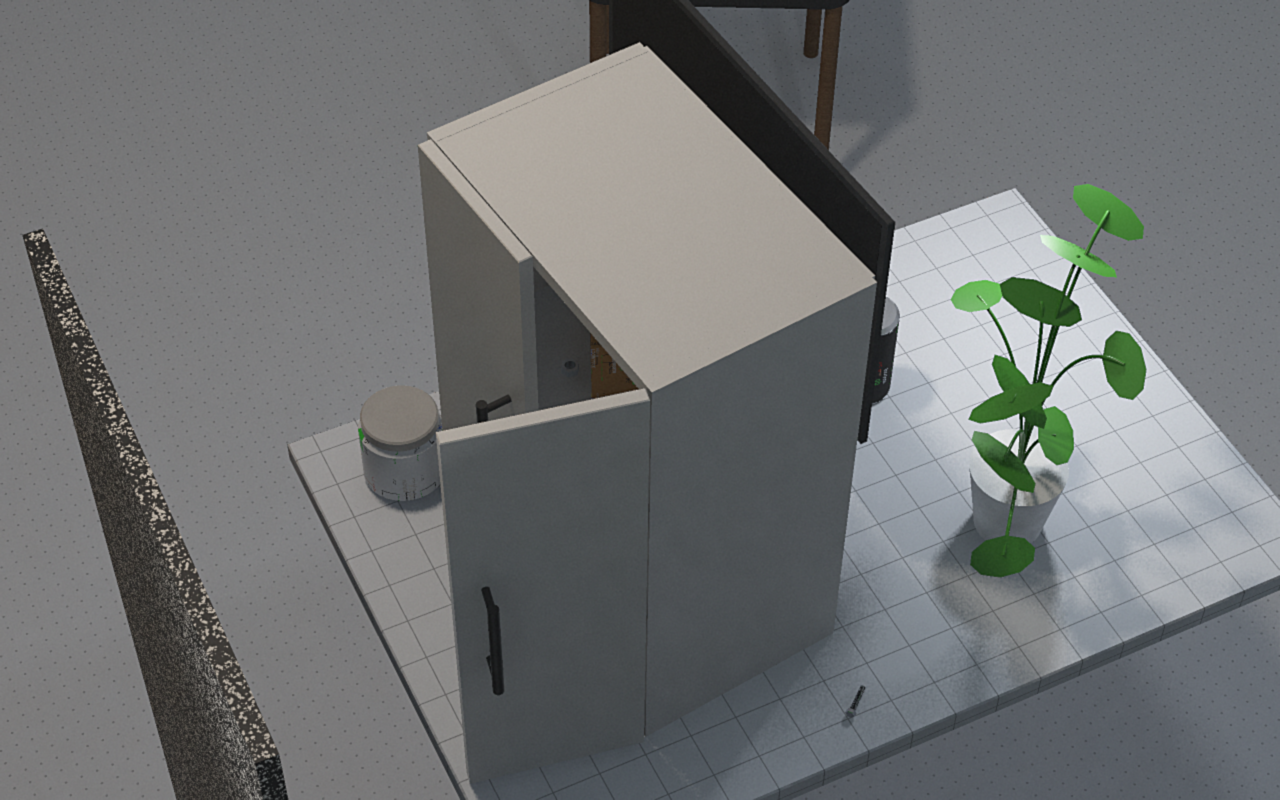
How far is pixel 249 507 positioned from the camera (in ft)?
11.793

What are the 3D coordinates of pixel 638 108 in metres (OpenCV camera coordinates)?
(-0.001, -0.267, 2.128)

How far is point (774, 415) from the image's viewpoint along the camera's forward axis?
6.674 feet

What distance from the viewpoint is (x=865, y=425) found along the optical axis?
2328mm

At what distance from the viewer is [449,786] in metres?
3.272

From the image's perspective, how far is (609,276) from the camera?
1.988 m

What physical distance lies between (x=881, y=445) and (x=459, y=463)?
2.535 ft

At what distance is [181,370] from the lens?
3.778 meters

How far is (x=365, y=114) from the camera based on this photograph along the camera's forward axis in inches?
164.73

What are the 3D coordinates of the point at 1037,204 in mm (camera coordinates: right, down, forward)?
(693, -341, 4047)

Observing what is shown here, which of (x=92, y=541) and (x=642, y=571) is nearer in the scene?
(x=642, y=571)

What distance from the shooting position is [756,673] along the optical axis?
2.341m

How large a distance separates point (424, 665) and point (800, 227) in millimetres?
638

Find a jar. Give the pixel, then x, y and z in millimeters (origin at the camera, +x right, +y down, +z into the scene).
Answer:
(400, 442), at (-249, 44, 2414)

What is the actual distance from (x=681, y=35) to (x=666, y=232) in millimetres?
390

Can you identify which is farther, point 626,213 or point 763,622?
point 763,622

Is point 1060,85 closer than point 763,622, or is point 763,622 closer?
point 763,622

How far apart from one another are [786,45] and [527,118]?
2267mm
